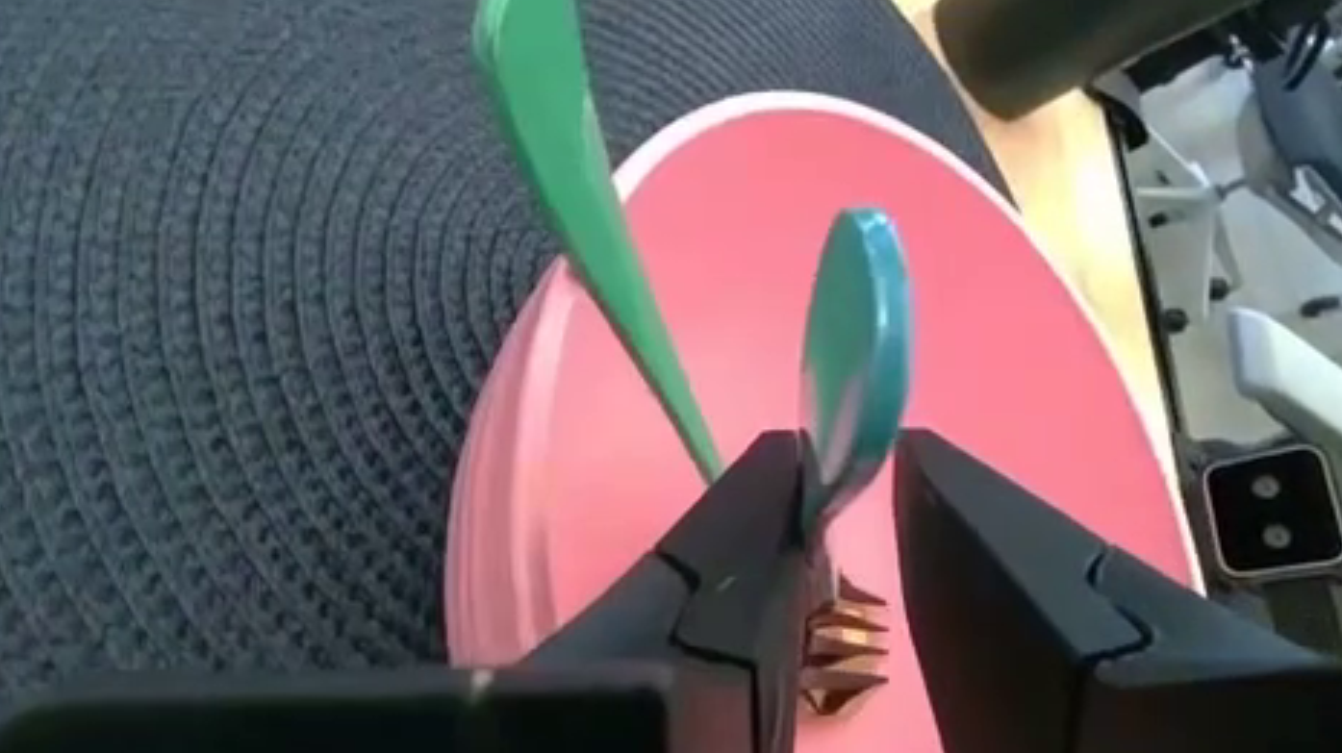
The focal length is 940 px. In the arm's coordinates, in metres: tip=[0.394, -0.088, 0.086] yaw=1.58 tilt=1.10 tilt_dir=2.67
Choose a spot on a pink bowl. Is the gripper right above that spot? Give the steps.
Pink bowl: pixel (1037, 388)
Spot straight below the gripper: (492, 602)
Offset right in the picture: about 0.091 m
Offset up in the picture: about 0.050 m
Picture right, in the arm's axes = (cos(yaw), sin(yaw)) = (cos(1.58), sin(1.58)) = (-0.009, 1.000)
Picture up, in the arm's axes = (-sin(yaw), cos(yaw)) = (-1.000, -0.009)
Move = offset right * picture right + offset up * picture up = 0.091 * (-0.009, 1.000) + 0.050 * (-1.000, -0.009) = (-0.051, 0.091) m
Target = tip + move = (0.394, -0.088) + (-0.051, 0.091) = (0.343, 0.003) m
Length of the move = sqrt((-0.051)^2 + 0.091^2) = 0.104 m
Lined up (within 0.02 m)? 0.104 >= 0.02, so no
